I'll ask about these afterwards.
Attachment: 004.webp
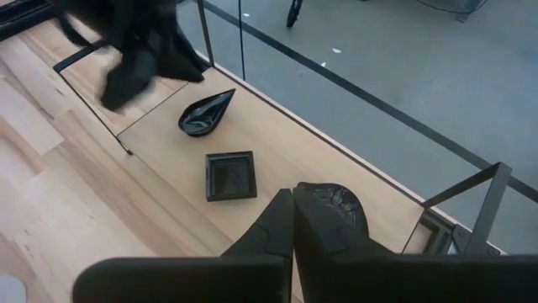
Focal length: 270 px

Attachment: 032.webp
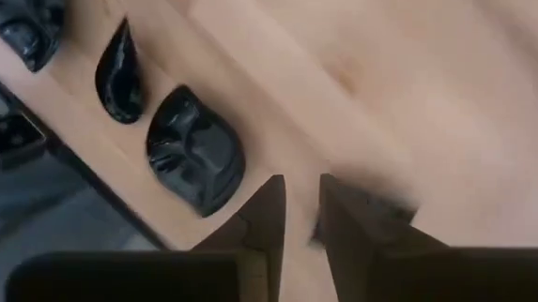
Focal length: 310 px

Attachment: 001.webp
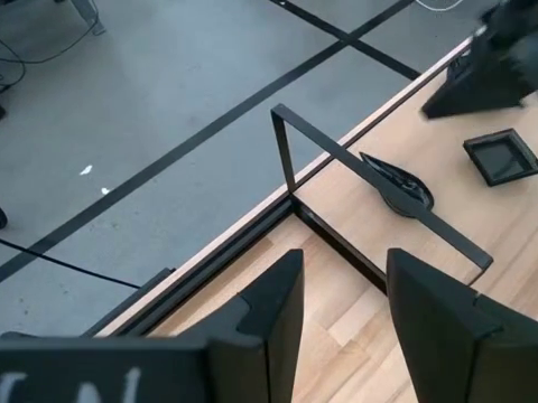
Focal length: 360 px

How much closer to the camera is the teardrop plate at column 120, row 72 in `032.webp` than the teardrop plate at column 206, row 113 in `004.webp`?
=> 16.4 cm
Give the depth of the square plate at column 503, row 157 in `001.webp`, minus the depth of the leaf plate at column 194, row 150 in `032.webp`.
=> 17.5 cm
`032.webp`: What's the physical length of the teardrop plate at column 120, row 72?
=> approximately 6.9 cm
